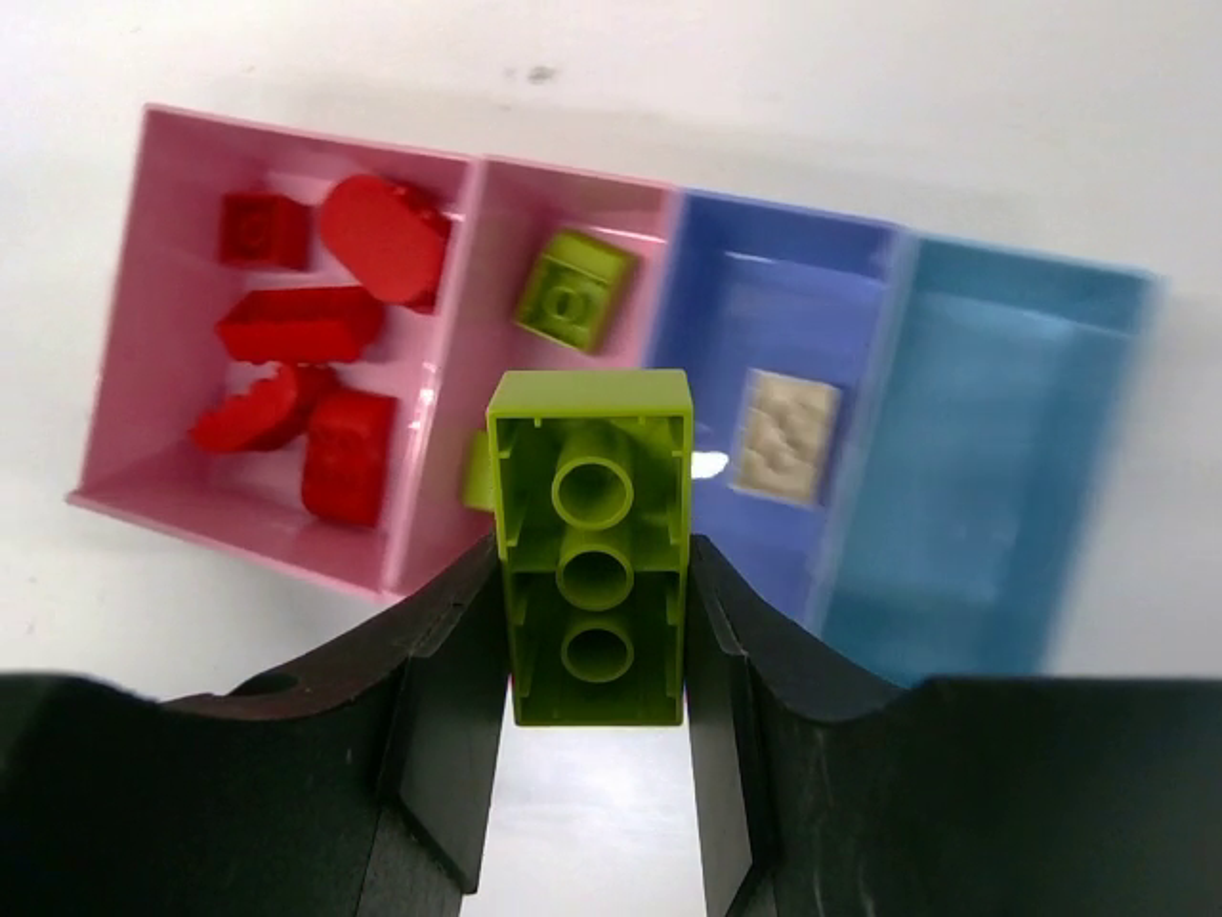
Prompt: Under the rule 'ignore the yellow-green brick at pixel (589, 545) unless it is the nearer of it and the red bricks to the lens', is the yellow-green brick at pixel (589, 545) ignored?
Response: no

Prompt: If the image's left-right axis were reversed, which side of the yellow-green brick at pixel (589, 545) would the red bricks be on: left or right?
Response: right

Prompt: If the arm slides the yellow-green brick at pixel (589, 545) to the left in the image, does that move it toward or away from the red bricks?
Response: toward

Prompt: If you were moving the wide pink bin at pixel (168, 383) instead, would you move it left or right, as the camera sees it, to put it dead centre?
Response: right

